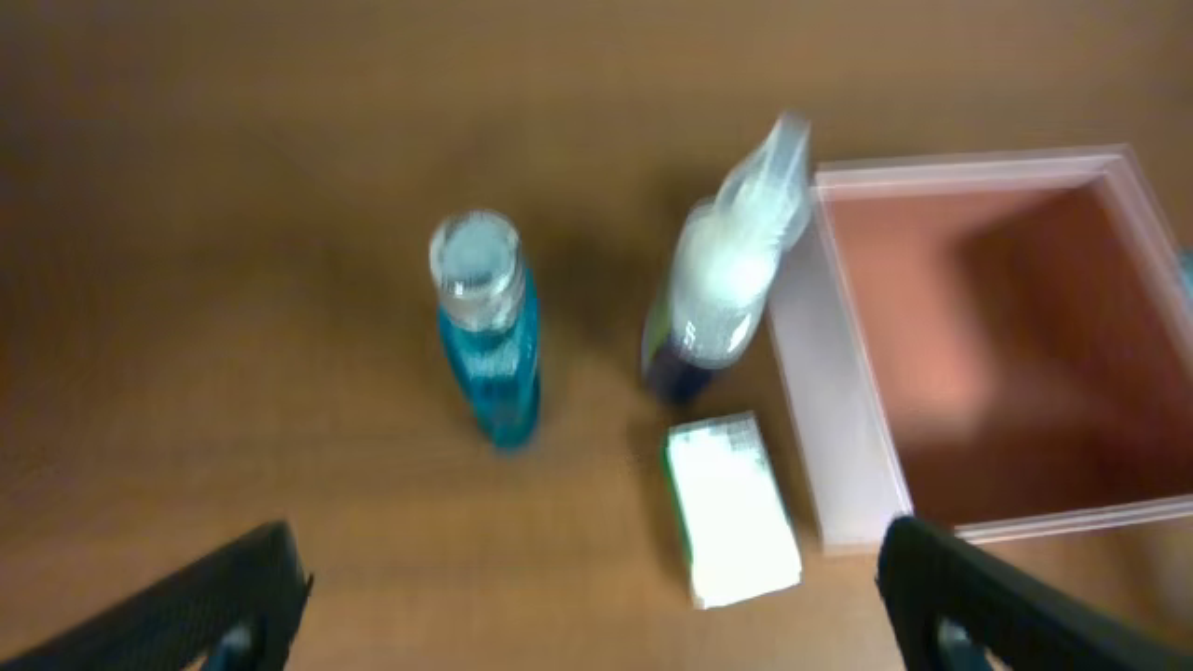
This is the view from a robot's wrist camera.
Q1. What is the maximum extent of the soap box at pixel (733, 507)? Answer in a sentence.
A1. A ruler laid along the soap box at pixel (733, 507) would read about 9.5 cm.

Q2. The soap box at pixel (733, 507): how wide? Answer in a sentence.
A2. The real width of the soap box at pixel (733, 507) is roughly 5.9 cm.

Q3. Can you see whether the blue bottle at pixel (489, 336) or the soap box at pixel (733, 507) is farther from the camera? Answer in a sentence.
A3. Ranking the blue bottle at pixel (489, 336) and the soap box at pixel (733, 507) by depth, the farther comes out as the soap box.

Q4. What is the distance between the camera and the spray bottle at pixel (718, 280)? Answer in a sentence.
A4. From where the picture was taken, the spray bottle at pixel (718, 280) is about 25.9 cm away.

